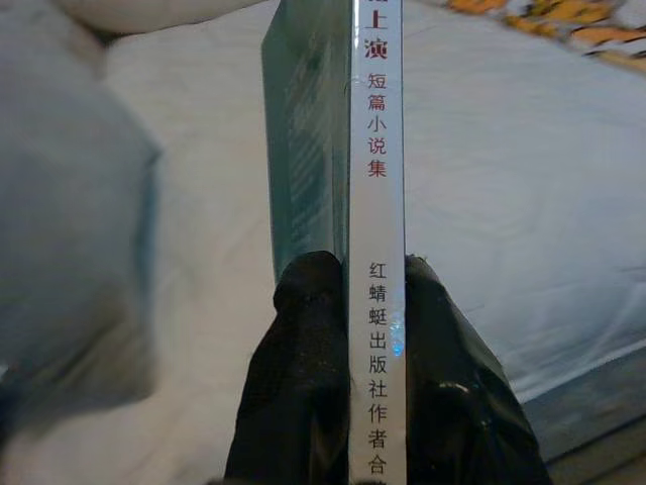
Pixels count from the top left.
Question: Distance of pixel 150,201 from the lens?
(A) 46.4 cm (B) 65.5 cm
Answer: (A) 46.4 cm

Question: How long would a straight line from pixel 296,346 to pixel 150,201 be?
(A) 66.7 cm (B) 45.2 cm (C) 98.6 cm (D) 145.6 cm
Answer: (B) 45.2 cm

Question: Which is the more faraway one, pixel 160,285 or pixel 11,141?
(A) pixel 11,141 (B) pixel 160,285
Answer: (B) pixel 160,285

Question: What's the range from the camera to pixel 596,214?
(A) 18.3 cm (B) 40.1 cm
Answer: (B) 40.1 cm

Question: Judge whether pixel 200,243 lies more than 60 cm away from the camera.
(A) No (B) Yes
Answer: (A) No

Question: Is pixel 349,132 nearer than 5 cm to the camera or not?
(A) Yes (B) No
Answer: (B) No

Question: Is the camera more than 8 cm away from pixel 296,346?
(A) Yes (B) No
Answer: (B) No

